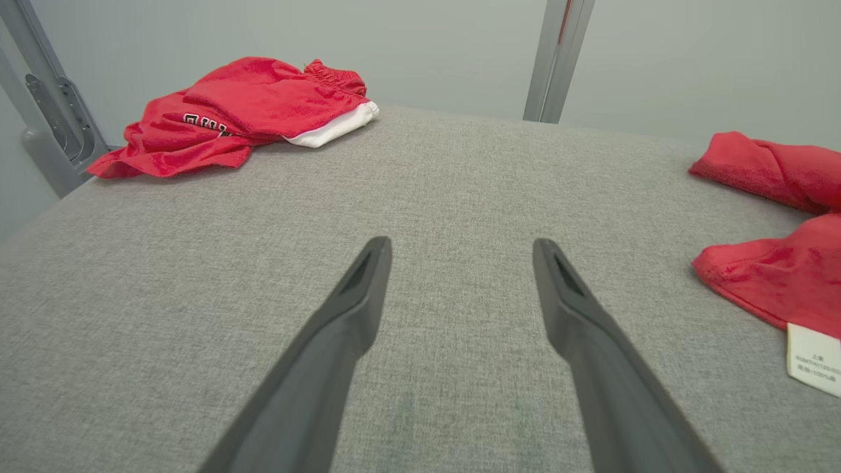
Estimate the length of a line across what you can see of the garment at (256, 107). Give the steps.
True span ≈ 23.4 cm
Endpoints: (126, 140), (363, 81)
Span in pixels = √((363 − 126)² + (140 − 81)²) = 244 px
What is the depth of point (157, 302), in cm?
17.4
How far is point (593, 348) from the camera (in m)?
0.069
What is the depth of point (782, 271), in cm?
18.5
